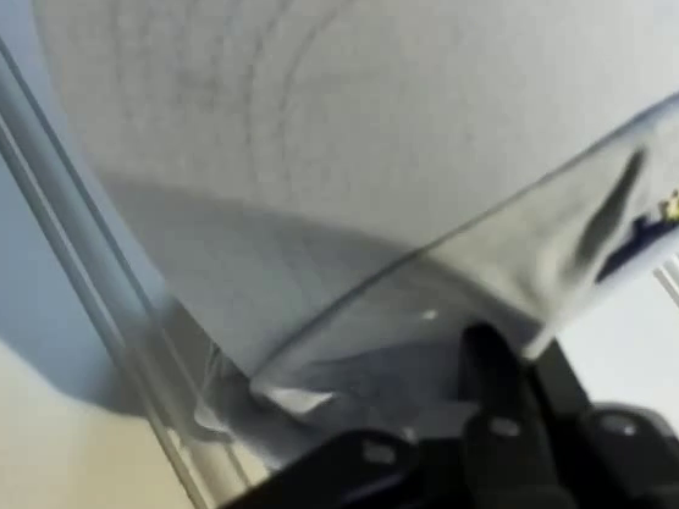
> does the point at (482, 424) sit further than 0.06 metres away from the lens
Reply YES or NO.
YES
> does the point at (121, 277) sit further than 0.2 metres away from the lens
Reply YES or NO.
YES
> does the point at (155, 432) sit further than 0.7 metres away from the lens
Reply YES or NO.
NO
